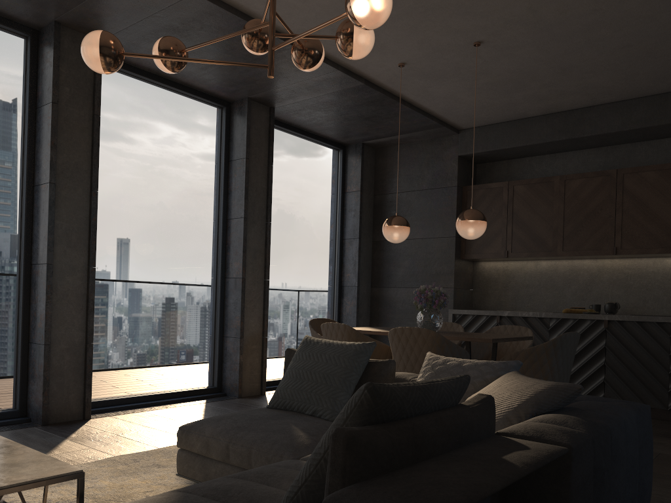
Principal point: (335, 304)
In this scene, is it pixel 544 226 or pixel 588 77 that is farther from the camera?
pixel 544 226

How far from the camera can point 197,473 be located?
2850 mm

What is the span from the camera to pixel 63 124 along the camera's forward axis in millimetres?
4381

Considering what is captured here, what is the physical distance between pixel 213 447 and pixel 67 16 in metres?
3.43

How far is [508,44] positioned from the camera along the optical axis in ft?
14.9

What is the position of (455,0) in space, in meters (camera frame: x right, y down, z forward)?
(0.81, -2.06, 3.92)

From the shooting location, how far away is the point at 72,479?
2146mm

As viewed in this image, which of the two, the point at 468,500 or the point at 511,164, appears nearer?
the point at 468,500

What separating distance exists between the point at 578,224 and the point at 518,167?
1.16 metres

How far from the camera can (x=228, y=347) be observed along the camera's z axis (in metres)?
5.88

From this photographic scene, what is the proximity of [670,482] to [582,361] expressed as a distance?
2.51 metres

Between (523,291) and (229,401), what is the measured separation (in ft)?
11.8

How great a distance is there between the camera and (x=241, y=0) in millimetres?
4007

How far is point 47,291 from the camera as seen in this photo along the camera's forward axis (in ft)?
14.1

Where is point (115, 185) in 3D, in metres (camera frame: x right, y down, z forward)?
(-1.90, -1.03, 5.01)

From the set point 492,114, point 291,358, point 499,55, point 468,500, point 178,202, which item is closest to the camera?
point 468,500

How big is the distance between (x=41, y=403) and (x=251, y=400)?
195cm

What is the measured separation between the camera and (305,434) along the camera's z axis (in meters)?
2.68

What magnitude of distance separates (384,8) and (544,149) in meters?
4.68

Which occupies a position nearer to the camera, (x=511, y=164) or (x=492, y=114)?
(x=492, y=114)

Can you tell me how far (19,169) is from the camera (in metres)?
4.40

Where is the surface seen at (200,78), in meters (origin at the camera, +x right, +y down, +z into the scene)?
(-1.24, -2.08, 5.33)

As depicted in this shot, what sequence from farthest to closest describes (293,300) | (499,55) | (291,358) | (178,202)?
(293,300) > (178,202) > (499,55) > (291,358)
